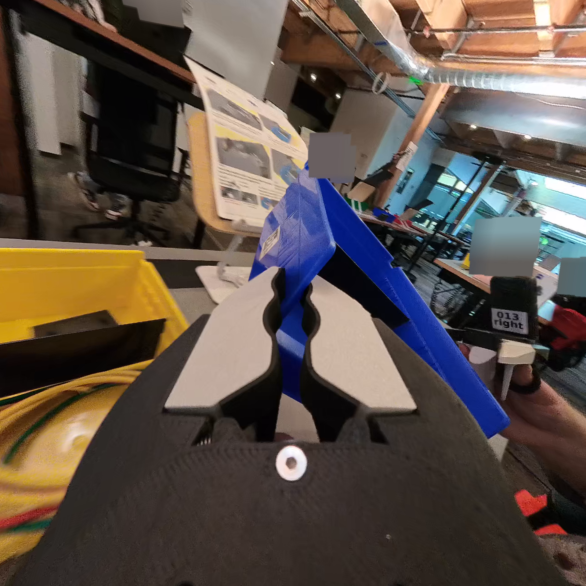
How far does the camera sit from the stand located at column 200, row 165, in inches? Answer: Around 17.4 inches
Between the spot at pixel column 230, row 181 and the stand located at column 200, row 165, what's the distance, in inches? Answer: Around 2.3 inches
What's the depth to the spot at pixel column 51, row 393, in inches? Answer: Around 9.8 inches
